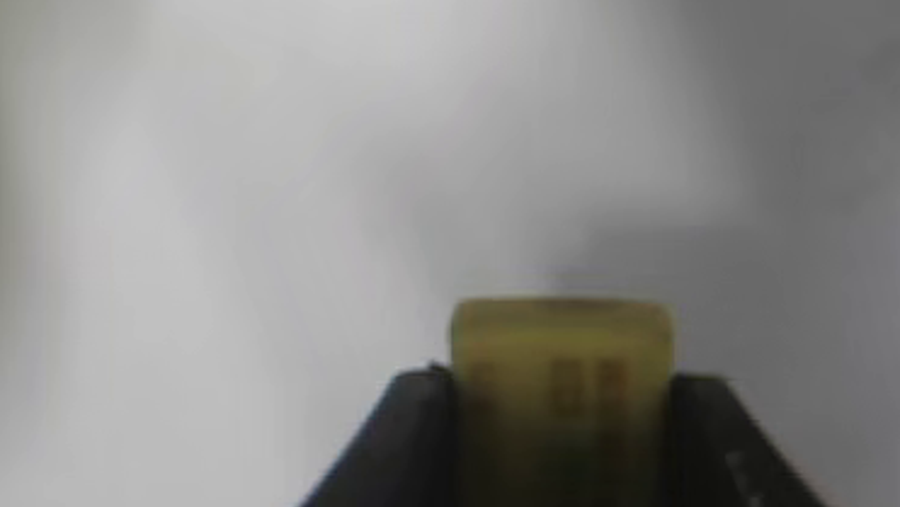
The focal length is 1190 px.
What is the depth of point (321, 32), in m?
0.173
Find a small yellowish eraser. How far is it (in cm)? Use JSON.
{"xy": [556, 469], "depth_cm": 11.0}
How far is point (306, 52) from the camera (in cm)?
17.4
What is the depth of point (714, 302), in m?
0.178
